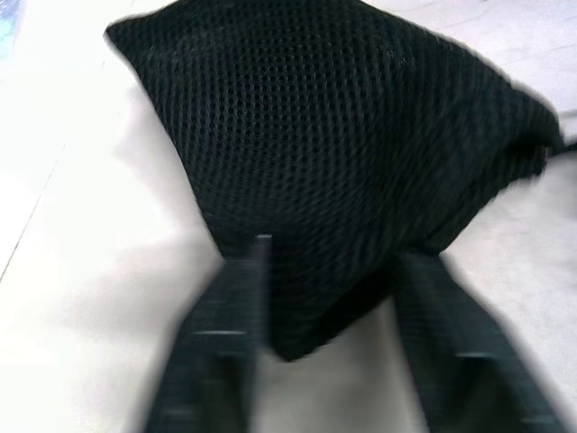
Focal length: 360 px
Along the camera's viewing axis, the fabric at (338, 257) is 9.1 centimetres out.
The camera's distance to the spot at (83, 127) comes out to 18.4 centimetres.
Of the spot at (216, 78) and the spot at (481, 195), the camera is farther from the spot at (216, 78).
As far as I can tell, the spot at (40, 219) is 16.6 centimetres from the camera.
